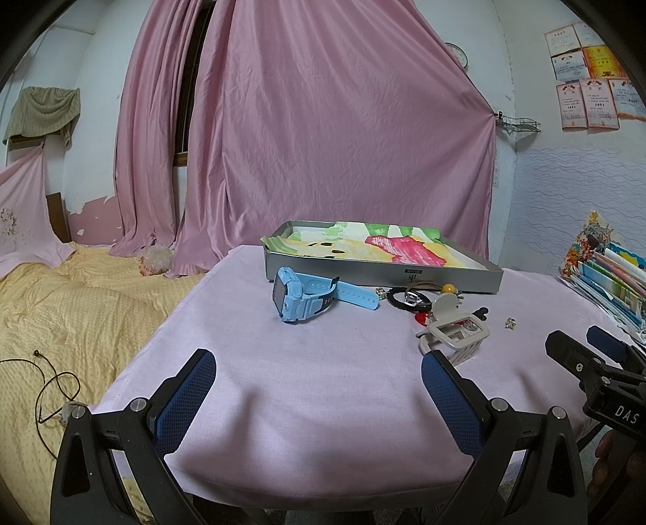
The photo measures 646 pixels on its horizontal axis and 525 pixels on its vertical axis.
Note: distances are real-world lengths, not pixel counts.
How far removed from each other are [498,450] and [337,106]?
124.7cm

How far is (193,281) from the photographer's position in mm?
837

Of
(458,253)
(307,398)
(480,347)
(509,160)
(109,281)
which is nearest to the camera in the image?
(307,398)

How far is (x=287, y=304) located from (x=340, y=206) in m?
0.95

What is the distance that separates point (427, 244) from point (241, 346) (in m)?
0.44

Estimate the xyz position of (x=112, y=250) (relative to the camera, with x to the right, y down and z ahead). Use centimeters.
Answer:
(-141.0, -20.9, 124.5)

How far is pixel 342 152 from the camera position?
101.3cm

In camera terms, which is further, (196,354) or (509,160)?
(509,160)

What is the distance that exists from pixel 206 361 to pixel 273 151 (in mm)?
1084

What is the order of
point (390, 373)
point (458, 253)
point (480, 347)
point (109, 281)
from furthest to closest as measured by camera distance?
point (109, 281) → point (458, 253) → point (480, 347) → point (390, 373)

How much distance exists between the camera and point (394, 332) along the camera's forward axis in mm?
222

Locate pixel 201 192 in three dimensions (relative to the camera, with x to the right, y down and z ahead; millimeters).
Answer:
(-542, -410, 998)

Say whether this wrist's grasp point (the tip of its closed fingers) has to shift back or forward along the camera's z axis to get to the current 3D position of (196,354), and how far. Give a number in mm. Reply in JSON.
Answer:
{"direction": "back", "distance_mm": 33}

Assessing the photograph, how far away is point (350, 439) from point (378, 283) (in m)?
0.21

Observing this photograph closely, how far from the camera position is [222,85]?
2.789 ft

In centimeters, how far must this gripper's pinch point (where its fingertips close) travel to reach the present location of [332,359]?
6.1

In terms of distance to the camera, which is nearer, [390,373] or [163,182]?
[390,373]

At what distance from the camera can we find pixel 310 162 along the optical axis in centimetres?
101.8

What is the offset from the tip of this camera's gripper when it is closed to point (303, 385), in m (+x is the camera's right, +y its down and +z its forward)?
(-0.010, 0.036, 0.027)

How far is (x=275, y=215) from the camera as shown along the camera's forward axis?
105.1 cm

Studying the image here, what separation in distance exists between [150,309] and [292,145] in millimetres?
879

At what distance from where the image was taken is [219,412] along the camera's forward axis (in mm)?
128

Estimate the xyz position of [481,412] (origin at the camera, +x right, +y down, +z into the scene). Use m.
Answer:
(0.053, 0.043, 0.060)

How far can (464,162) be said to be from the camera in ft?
3.26

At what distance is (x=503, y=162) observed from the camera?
3.422 ft

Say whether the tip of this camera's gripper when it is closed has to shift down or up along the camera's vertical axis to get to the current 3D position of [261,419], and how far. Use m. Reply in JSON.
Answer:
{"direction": "down", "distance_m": 0.047}

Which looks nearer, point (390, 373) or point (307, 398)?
point (307, 398)
